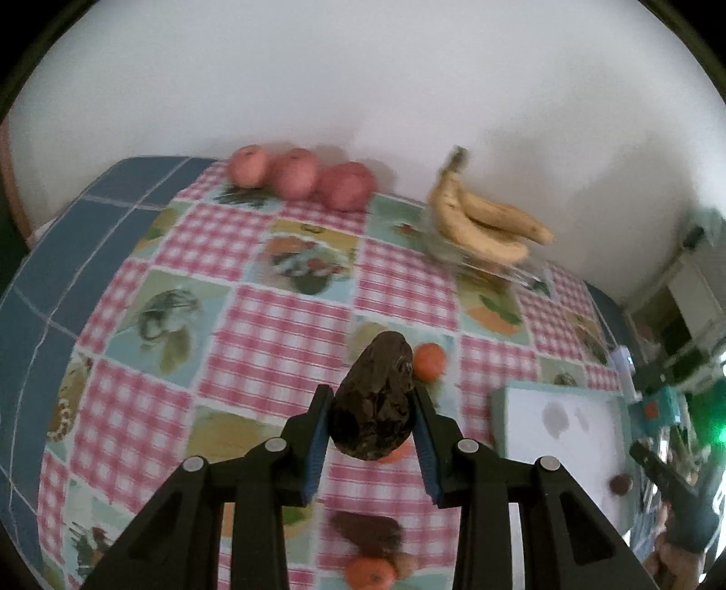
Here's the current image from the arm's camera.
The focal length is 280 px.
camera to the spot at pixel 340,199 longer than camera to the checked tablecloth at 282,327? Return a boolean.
true
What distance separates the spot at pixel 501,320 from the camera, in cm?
34.1 centimeters
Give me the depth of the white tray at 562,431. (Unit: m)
0.272 meters
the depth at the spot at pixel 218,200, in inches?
13.2 inches
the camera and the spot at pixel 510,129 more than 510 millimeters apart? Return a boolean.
false
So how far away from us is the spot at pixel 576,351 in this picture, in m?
0.351 meters
